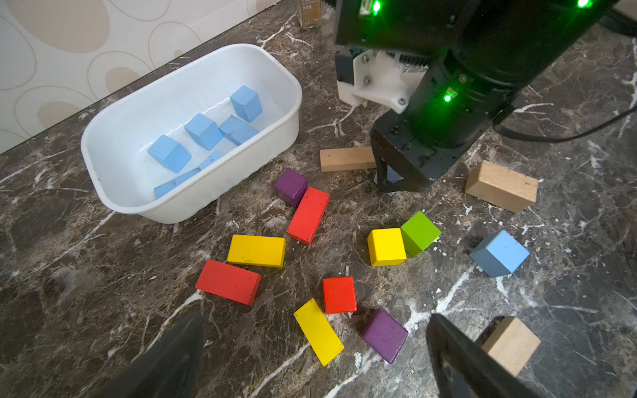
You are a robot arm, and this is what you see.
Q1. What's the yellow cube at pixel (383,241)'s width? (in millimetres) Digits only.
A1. 34

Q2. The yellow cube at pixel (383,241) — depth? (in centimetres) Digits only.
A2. 22.7

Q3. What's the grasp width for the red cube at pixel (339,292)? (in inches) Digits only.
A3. 1.1

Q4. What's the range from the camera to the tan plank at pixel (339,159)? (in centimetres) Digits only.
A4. 28.9

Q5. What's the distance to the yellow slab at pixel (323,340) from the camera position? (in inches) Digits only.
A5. 8.2

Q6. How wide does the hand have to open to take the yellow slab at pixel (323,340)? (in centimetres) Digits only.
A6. 2.4

